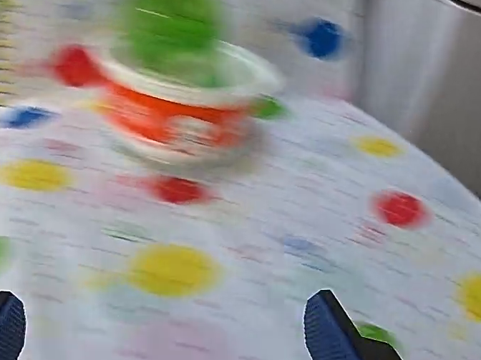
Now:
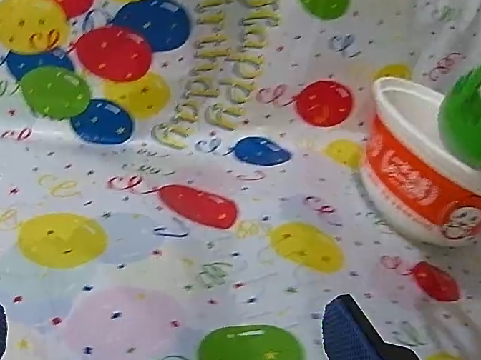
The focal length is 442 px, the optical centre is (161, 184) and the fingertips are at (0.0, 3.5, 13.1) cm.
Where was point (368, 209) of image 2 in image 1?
[112, 142]
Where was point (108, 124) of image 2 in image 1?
out of view
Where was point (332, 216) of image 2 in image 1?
[72, 153]
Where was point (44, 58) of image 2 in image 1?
out of view
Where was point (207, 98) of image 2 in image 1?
out of view
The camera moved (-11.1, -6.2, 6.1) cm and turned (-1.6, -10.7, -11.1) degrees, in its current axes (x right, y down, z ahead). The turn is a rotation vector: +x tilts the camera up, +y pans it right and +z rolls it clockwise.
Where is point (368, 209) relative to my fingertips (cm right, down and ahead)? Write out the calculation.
Match in image 1: (112, 142)
Lens distortion: too large to triangulate
Estimated depth ≈ 29.6 cm
Right of the camera ≈ 15.1 cm
Down from the camera ≈ 1.9 cm
Offset = (right, down, depth) − fingertips = (15.1, 1.9, 29.6) − (0.0, 3.5, 13.1) = (15.1, -1.6, 16.5) cm
Between the fingers? no
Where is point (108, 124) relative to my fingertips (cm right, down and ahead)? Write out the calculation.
Match in image 1: out of view, so can't triangulate
Estimated depth ≈ 33.0 cm
Right of the camera = (x − centre x) × depth / focal length = (108 − 161) × 33.0 / 442 = -4.0 cm
Down from the camera = (y − centre y) × depth / focal length = (124 − 184) × 33.0 / 442 = -4.5 cm
Offset = (right, down, depth) − fingertips = (-4.0, -4.5, 33.0) − (0.0, 3.5, 13.1) = (-4.0, -8.0, 19.9) cm
Between the fingers? no
